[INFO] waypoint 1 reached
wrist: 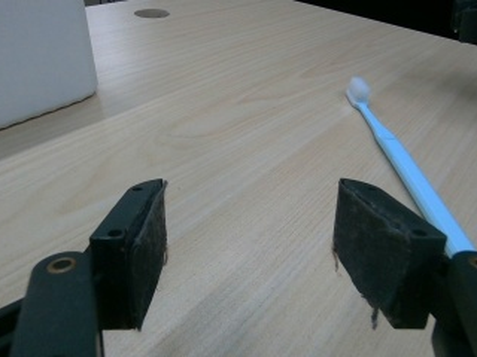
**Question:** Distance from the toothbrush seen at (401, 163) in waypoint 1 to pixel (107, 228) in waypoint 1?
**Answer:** 7.5 inches

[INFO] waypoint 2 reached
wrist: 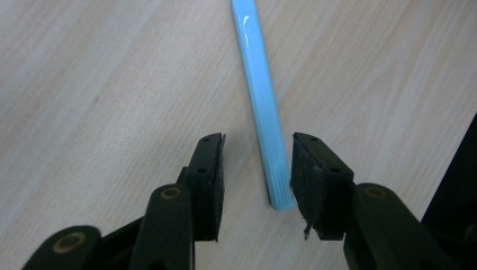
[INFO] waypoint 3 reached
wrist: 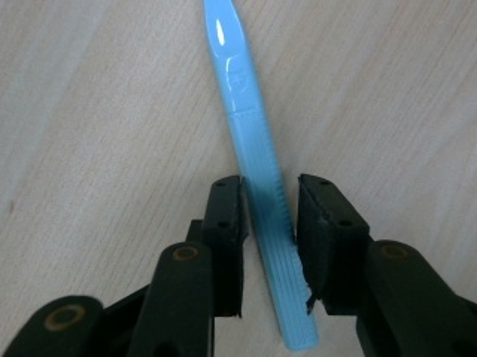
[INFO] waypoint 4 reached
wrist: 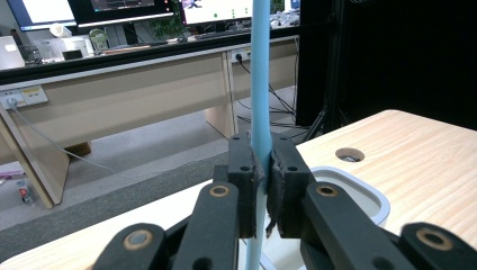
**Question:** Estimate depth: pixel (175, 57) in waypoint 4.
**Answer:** 53.5 inches

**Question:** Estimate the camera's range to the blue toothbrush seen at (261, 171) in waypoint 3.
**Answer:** 4.1 inches

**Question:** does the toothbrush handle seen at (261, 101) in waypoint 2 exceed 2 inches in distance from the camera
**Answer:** yes

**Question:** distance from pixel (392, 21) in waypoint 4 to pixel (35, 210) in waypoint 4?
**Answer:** 78.9 inches

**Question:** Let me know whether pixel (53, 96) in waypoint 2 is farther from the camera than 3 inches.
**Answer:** yes

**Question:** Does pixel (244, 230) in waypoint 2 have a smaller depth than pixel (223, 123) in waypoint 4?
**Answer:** yes

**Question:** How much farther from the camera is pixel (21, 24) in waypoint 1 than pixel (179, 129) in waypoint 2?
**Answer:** 2.1 inches

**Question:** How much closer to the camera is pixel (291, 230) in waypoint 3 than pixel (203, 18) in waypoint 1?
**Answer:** 13.5 inches

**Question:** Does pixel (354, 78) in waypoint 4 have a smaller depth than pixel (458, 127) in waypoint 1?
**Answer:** no

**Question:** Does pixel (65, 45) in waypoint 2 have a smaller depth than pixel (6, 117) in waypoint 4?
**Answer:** yes

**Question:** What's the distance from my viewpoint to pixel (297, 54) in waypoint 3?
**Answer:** 4.3 inches

